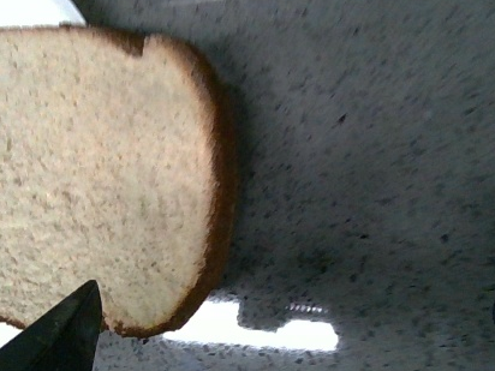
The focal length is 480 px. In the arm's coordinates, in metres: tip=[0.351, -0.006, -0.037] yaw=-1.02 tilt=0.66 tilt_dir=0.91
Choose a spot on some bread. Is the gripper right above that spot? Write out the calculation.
Bread: at (76, 160)
Where the gripper would land: (322, 268)
Error right in the picture ≈ -0.075 m
Error up in the picture ≈ 0.034 m
Picture right, in the arm's axes = (cos(yaw), sin(yaw)) = (cos(-1.02), sin(-1.02)) = (0.523, -0.852)
Picture up, in the arm's axes = (-sin(yaw), cos(yaw)) = (0.852, 0.523)
Move = error right · picture right + error up · picture up = -0.075 · (0.523, -0.852) + 0.034 · (0.852, 0.523) = (-0.010, 0.082) m
Target = tip + move = (0.351, -0.006) + (-0.010, 0.082) = (0.341, 0.076) m
Length of the move = √((-0.010)² + 0.082²) = 0.083 m
Lined up (within 0.02 m)? 0.083 ≥ 0.02, so no
